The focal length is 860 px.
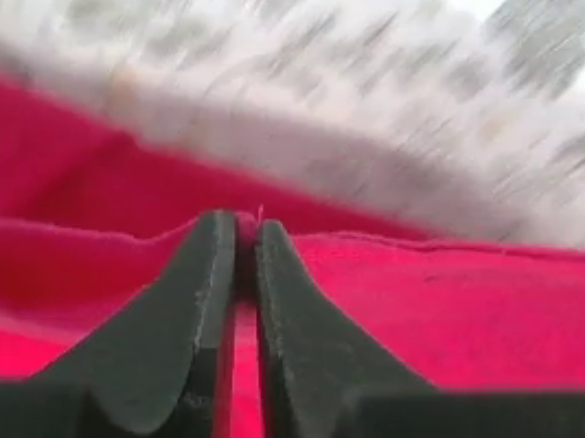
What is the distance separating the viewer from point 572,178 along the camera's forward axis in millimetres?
420

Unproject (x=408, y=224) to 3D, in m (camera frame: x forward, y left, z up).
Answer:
(0.397, -0.052, -0.002)

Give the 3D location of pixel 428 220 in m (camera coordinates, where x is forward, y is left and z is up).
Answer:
(0.401, -0.062, 0.000)

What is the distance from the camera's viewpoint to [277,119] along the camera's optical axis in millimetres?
362

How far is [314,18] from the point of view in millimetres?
354

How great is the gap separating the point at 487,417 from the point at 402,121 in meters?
0.353

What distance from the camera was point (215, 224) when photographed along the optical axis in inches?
5.50

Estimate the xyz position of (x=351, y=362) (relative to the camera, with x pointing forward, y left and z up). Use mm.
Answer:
(87, -6, -14)

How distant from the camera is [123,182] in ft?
1.134

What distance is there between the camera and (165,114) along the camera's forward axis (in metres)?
0.346

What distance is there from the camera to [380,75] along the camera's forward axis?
37.1 cm

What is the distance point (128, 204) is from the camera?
1.141 feet

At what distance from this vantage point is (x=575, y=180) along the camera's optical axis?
0.421 m
